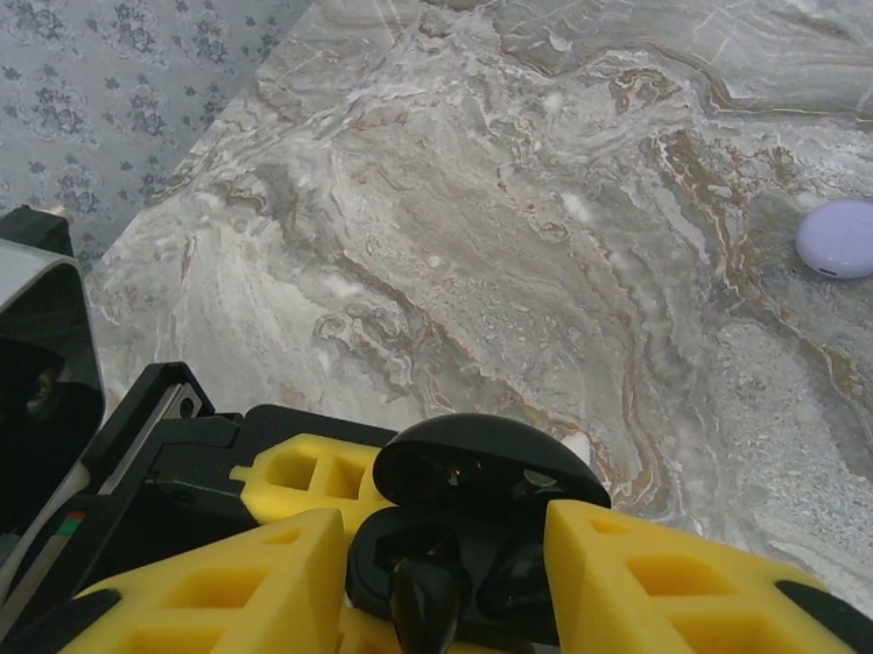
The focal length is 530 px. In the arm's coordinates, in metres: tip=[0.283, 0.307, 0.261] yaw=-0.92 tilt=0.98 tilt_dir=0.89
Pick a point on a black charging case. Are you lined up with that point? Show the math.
Black charging case: pixel (471, 544)
Where the gripper would land if lowered vertically: (465, 537)
Offset right in the image ≈ 0.001 m
Offset up in the image ≈ -0.001 m
Image right, in the arm's axes = (cos(yaw), sin(yaw)) = (cos(-0.92), sin(-0.92)) = (0.606, -0.796)
Image up, in the arm's axes = (-sin(yaw), cos(yaw)) = (0.796, 0.606)
Move = offset right × image right + offset up × image up = 0.001 × (0.606, -0.796) + (-0.001) × (0.796, 0.606) = (0.000, -0.001) m
New position = tip + move = (0.283, 0.307) + (0.000, -0.001) = (0.283, 0.306) m
Distance to move = √(0.000² + (-0.001)²) = 0.001 m
Lined up (within 0.02 m)? 0.001 < 0.02, so yes
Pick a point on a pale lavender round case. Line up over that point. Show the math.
Pale lavender round case: pixel (839, 240)
Where the gripper would land if lowered vertically: (465, 537)
Offset right in the image ≈ 0.172 m
Offset up in the image ≈ 0.175 m
Image right, in the arm's axes = (cos(yaw), sin(yaw)) = (cos(-0.92), sin(-0.92)) = (0.606, -0.796)
Image up, in the arm's axes = (-sin(yaw), cos(yaw)) = (0.796, 0.606)
Move = offset right × image right + offset up × image up = 0.172 × (0.606, -0.796) + 0.175 × (0.796, 0.606) = (0.244, -0.031) m
New position = tip + move = (0.283, 0.307) + (0.244, -0.031) = (0.527, 0.276) m
Distance to move = √(0.244² + (-0.031)²) = 0.246 m
Already lined up (within 0.02 m)? 0.246 ≥ 0.02, so no
